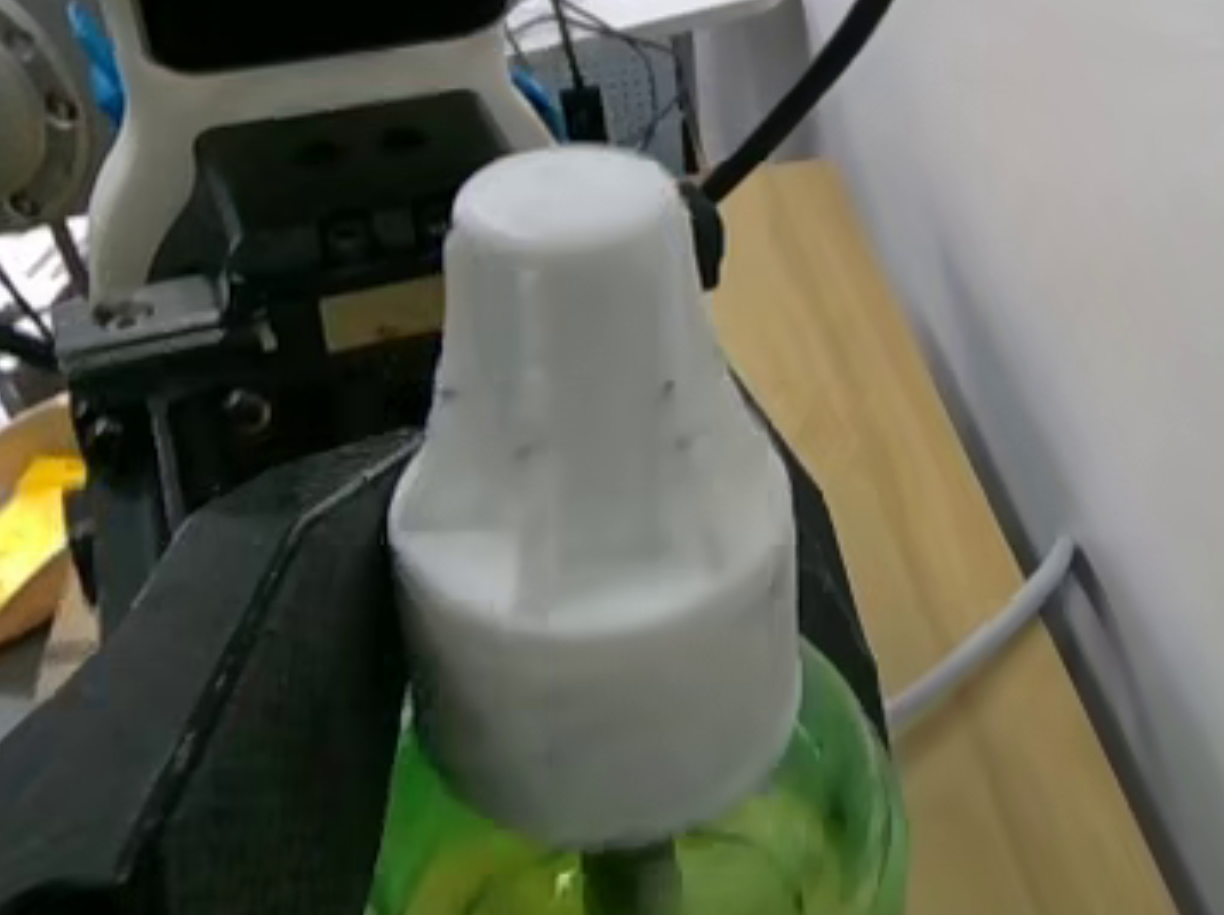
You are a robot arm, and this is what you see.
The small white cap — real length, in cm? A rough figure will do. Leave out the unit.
4
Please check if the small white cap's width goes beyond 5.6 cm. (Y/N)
N
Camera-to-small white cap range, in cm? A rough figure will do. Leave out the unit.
8
